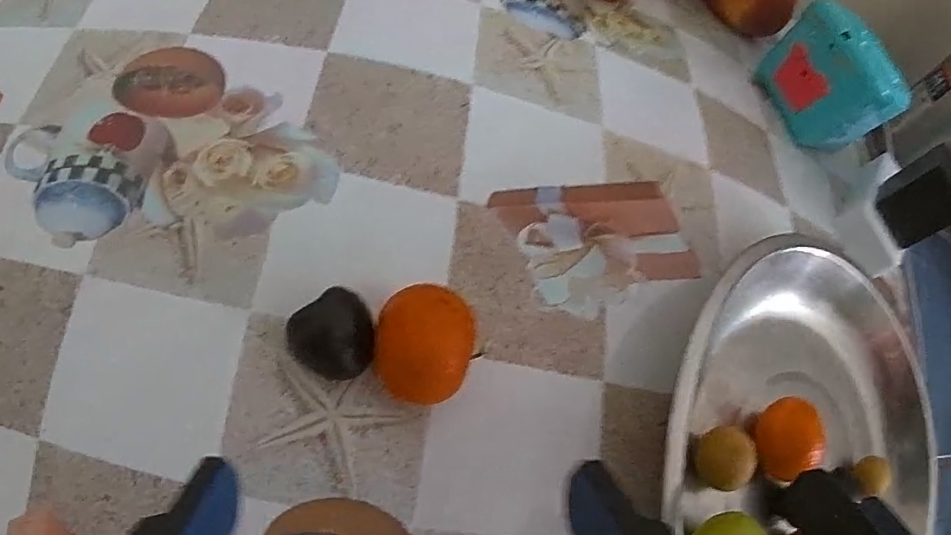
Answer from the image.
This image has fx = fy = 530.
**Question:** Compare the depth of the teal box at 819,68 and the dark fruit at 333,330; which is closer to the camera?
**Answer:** the dark fruit

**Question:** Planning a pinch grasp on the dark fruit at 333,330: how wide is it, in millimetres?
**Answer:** 27 millimetres

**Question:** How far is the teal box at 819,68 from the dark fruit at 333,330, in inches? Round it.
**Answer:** 13 inches

